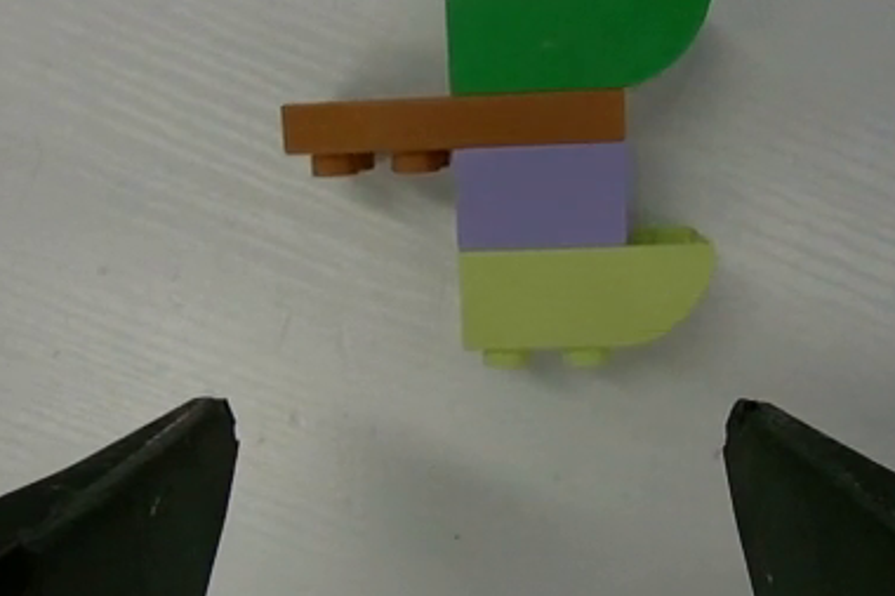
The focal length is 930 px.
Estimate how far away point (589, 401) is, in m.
0.209
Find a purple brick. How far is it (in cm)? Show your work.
Position in the image: (521, 194)
Endpoints: (456, 200), (628, 193)
Span in pixels = √((628 - 456)² + (200 - 193)²) = 172 px
Physical span ≈ 3.2 cm
Distance = focal length · physical span / span in pixels = 930 · 3.2 / 172 = 17.3 cm
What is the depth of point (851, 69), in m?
0.191
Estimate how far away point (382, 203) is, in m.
0.205
